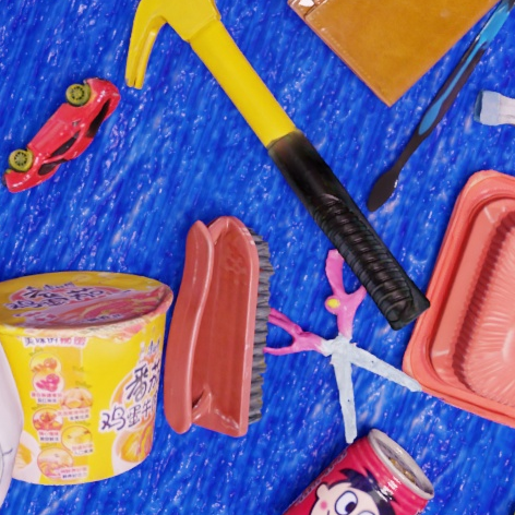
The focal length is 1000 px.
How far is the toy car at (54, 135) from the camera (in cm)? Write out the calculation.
Opposite edges: (108, 80), (11, 192)
Real size across the view ≈ 10.6 cm
Size in pixels = √((108 − 11)² + (192 − 80)²) = 148 px
Distance from the camera = focal length × real size ÷ size in pixels = 1000 × 10.6 ÷ 148 = 71.6 cm
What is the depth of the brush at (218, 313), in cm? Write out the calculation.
Opposite edges: (228, 216), (208, 429)
Real size across the view ≈ 14.6 cm
Size in pixels = √((228 − 208)² + (429 − 216)²) = 214 px
Distance from the camera = focal length × real size ÷ size in pixels = 1000 × 14.6 ÷ 214 = 68.2 cm
